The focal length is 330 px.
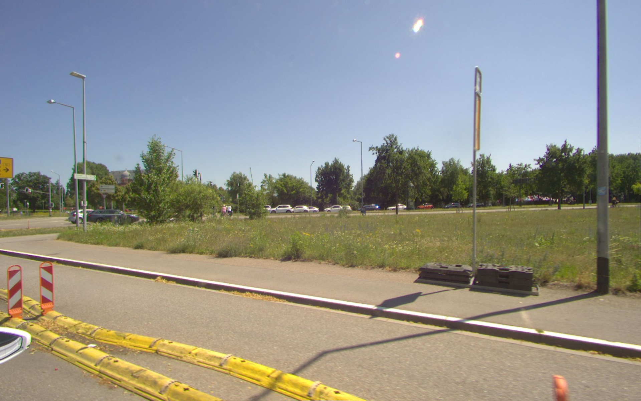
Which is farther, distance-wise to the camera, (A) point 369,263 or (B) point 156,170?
(B) point 156,170

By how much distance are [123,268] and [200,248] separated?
2.49 meters

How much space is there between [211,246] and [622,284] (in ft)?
31.4

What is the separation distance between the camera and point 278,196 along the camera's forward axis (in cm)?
7385

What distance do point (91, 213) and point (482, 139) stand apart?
121 feet

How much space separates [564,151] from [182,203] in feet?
183

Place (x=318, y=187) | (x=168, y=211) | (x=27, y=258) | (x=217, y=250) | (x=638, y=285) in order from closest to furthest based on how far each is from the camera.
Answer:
(x=638, y=285) → (x=217, y=250) → (x=27, y=258) → (x=168, y=211) → (x=318, y=187)

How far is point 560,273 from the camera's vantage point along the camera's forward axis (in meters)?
5.83

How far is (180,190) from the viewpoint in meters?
24.0

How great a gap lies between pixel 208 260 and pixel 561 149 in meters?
61.5

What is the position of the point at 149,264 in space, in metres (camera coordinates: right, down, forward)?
(-4.49, 1.45, 8.57)

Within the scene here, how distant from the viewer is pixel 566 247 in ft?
30.9

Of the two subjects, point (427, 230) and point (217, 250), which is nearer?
point (217, 250)

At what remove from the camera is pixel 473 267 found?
614 centimetres

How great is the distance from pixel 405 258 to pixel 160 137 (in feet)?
69.0

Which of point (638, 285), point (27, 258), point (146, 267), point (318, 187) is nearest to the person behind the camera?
point (638, 285)

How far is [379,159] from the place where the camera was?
149ft

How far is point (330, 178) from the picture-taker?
221 ft

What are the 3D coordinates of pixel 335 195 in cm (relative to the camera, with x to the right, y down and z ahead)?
(308, -223, 7188)

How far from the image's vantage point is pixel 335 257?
8.10 metres

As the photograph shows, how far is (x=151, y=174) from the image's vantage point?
76.2 ft

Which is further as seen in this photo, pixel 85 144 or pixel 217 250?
pixel 85 144

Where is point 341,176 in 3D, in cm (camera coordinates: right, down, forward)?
(408, -594, 6671)
